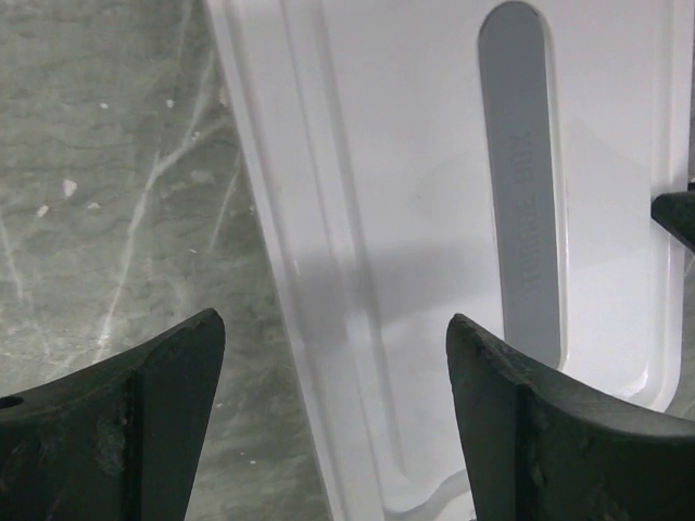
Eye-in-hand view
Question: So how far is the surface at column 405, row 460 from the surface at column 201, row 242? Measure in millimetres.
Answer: 145 mm.

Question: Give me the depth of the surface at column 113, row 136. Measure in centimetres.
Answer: 17.5 cm.

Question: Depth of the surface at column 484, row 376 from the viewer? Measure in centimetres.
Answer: 10.4 cm.

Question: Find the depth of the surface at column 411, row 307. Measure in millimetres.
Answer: 213 mm.

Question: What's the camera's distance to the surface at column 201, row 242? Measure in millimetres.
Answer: 193 mm.

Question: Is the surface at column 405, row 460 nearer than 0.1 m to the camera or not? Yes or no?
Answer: No.

